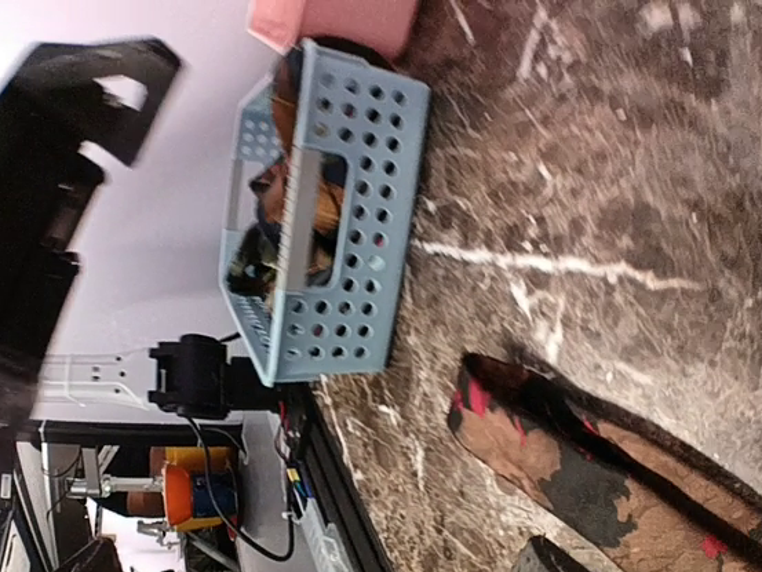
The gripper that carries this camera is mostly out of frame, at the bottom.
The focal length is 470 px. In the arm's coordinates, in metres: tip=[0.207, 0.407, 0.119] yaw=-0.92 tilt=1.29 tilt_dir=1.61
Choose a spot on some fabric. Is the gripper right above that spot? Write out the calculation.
Fabric: at (684, 536)
Going straight down, the gripper lands at: (610, 504)
Offset right in the image ≈ 0.028 m
Offset up in the image ≈ -0.008 m
Image right, in the arm's axes = (cos(yaw), sin(yaw)) = (cos(-0.92), sin(-0.92)) = (0.606, -0.796)
Image up, in the arm's axes = (-sin(yaw), cos(yaw)) = (0.796, 0.606)
Move = offset right * image right + offset up * image up = 0.028 * (0.606, -0.796) + (-0.008) * (0.796, 0.606) = (0.011, -0.027) m
Goal = tip + move = (0.207, 0.407) + (0.011, -0.027) = (0.218, 0.380) m
Distance to move = sqrt(0.011^2 + (-0.027)^2) = 0.029 m
Lined up (within 0.02 m)? 0.029 >= 0.02, so no
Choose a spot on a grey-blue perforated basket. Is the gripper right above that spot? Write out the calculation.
Grey-blue perforated basket: at (363, 113)
Going straight down, the gripper lands at: (610, 504)
Offset right in the image ≈ -0.115 m
Offset up in the image ≈ 0.196 m
Image right, in the arm's axes = (cos(yaw), sin(yaw)) = (cos(-0.92), sin(-0.92)) = (0.606, -0.796)
Image up, in the arm's axes = (-sin(yaw), cos(yaw)) = (0.796, 0.606)
Move = offset right * image right + offset up * image up = -0.115 * (0.606, -0.796) + 0.196 * (0.796, 0.606) = (0.086, 0.210) m
Goal = tip + move = (0.207, 0.407) + (0.086, 0.210) = (0.293, 0.617) m
Distance to move = sqrt(0.086^2 + 0.210^2) = 0.227 m
Lined up (within 0.02 m)? 0.227 >= 0.02, so no
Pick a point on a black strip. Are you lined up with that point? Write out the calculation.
Black strip: at (328, 476)
Going straight down, the gripper lands at: (610, 504)
Offset right in the image ≈ -0.304 m
Offset up in the image ≈ -0.035 m, after correcting for the viewing angle (in raw pixels, the point is above the landing spot)
Image right, in the arm's axes = (cos(yaw), sin(yaw)) = (cos(-0.92), sin(-0.92)) = (0.606, -0.796)
Image up, in the arm's axes = (-sin(yaw), cos(yaw)) = (0.796, 0.606)
Move = offset right * image right + offset up * image up = -0.304 * (0.606, -0.796) + (-0.035) * (0.796, 0.606) = (-0.212, 0.221) m
Goal = tip + move = (0.207, 0.407) + (-0.212, 0.221) = (-0.005, 0.628) m
Distance to move = sqrt((-0.212)^2 + 0.221^2) = 0.306 m
Lined up (within 0.02 m)? 0.306 >= 0.02, so no
